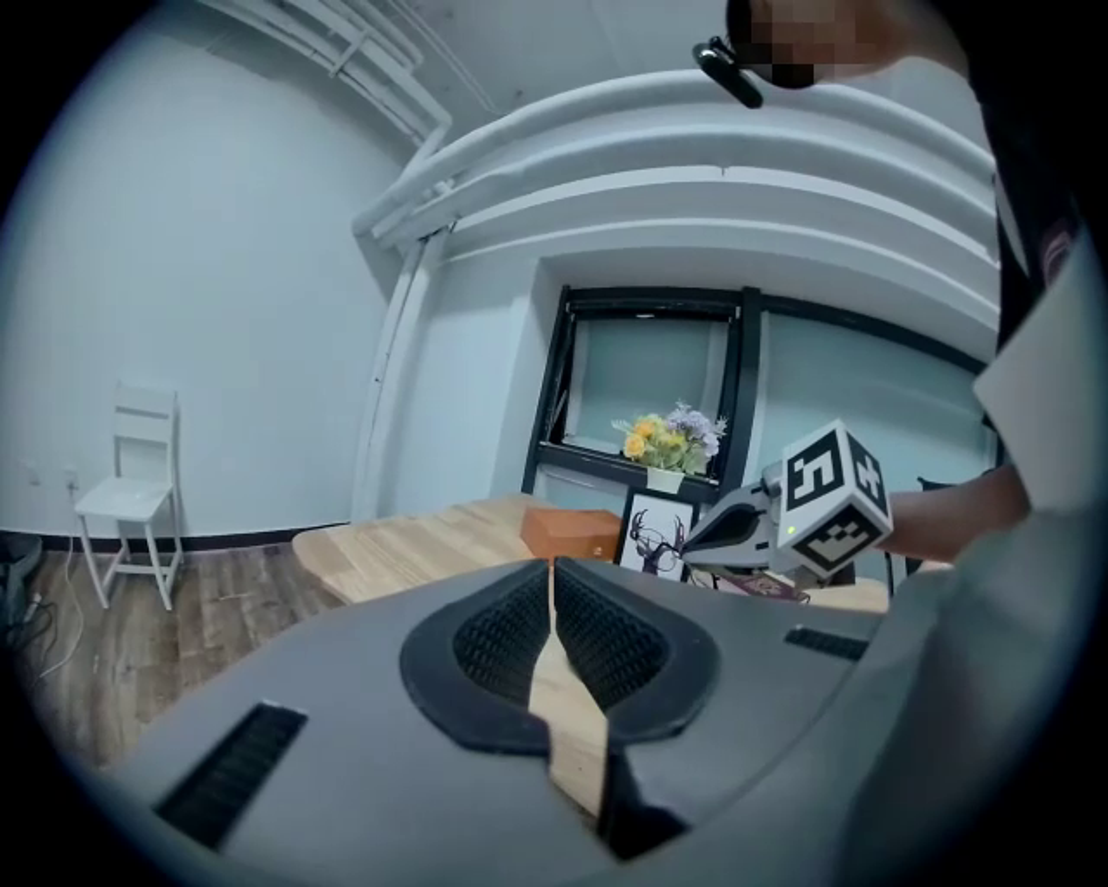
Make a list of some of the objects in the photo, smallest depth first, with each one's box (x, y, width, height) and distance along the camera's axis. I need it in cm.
orange box: [521, 508, 101, 53], 50.7 cm
white flower pot: [647, 468, 39, 26], 52.4 cm
flower bouquet: [613, 402, 112, 74], 53.1 cm

